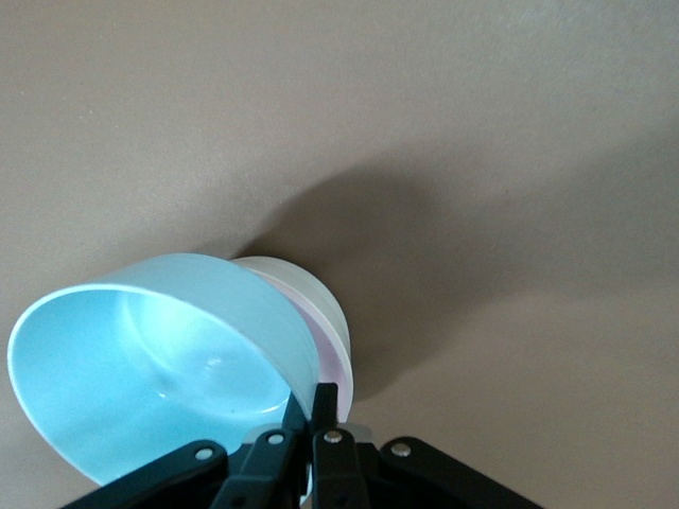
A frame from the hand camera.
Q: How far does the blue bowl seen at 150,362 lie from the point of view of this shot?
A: 0.189 m
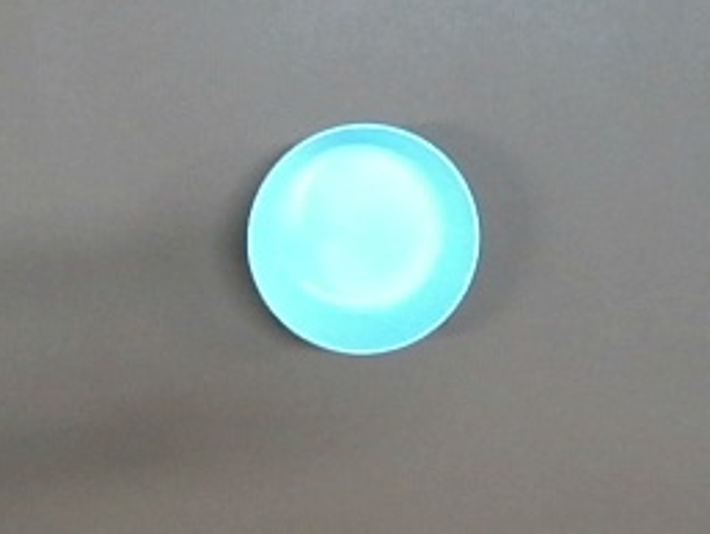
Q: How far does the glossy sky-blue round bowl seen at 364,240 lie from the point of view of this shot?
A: 0.593 m
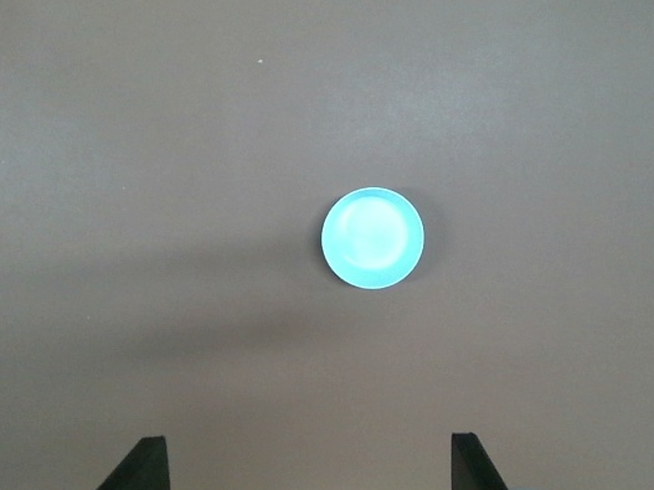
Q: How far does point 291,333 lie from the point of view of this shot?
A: 0.632 m
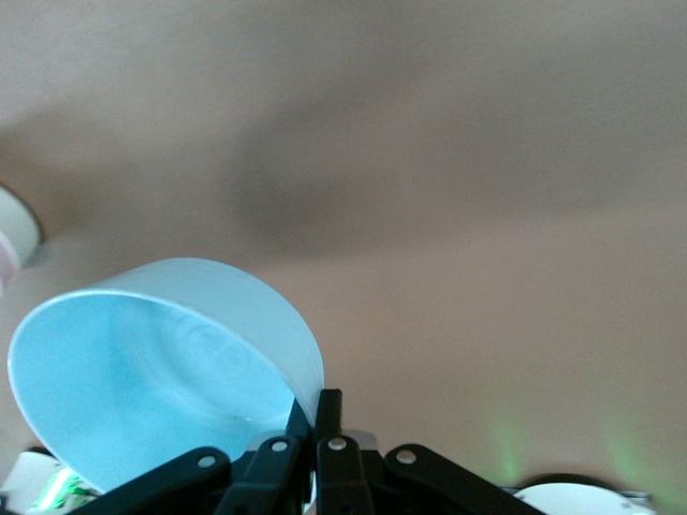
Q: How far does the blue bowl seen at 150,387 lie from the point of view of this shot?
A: 0.196 m
